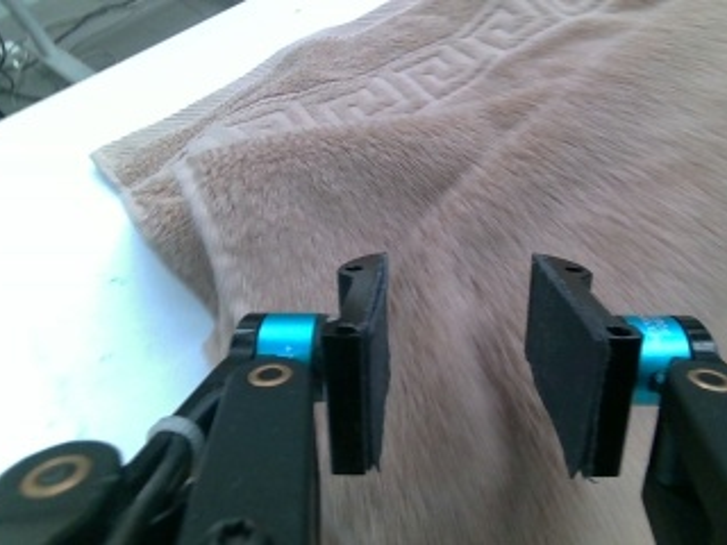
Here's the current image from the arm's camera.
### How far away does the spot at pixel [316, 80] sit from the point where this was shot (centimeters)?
26.4 cm

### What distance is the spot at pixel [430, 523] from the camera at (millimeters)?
136 mm

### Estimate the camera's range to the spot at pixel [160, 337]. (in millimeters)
190 mm

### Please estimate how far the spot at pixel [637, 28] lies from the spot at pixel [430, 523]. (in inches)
9.9 in

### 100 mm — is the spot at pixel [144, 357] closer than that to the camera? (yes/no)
no

